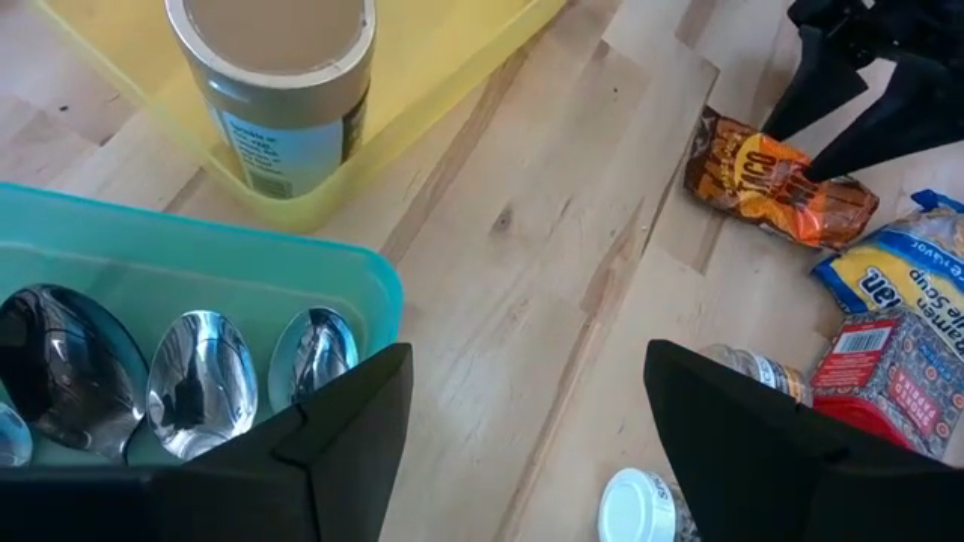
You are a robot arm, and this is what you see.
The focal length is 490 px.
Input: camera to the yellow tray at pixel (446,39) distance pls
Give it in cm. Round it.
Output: Approximately 29 cm.
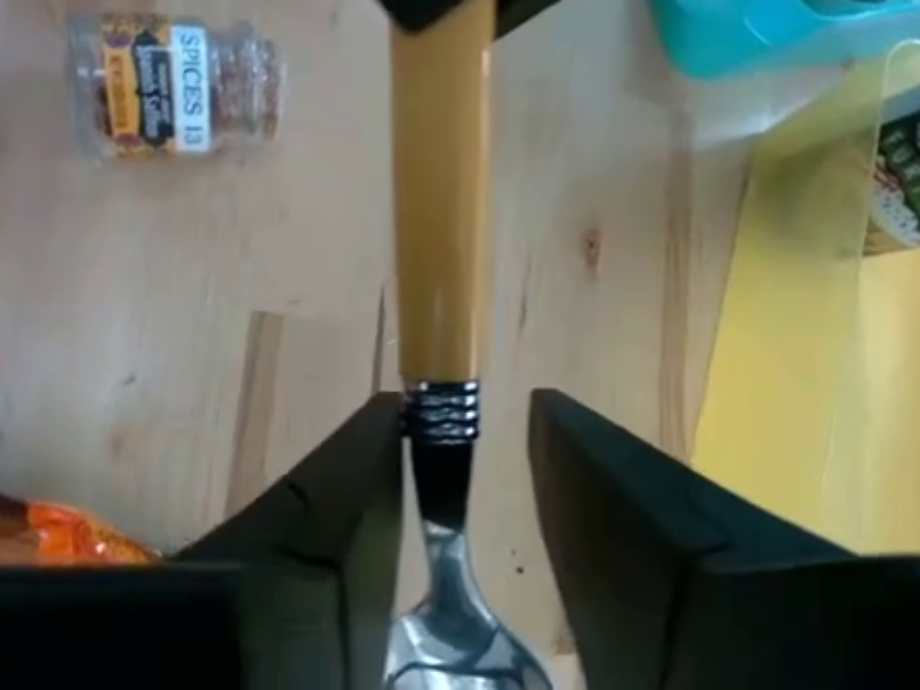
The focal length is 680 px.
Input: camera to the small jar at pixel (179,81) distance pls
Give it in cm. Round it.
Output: Approximately 19 cm.
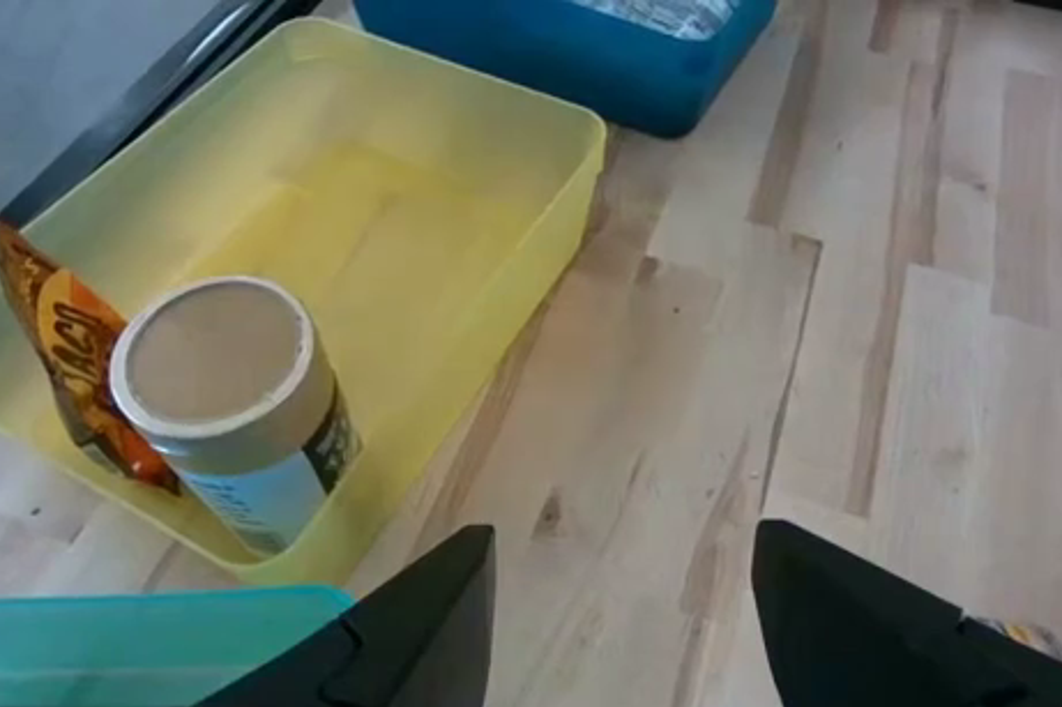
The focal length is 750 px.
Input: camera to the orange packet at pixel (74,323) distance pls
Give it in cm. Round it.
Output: Approximately 26 cm.
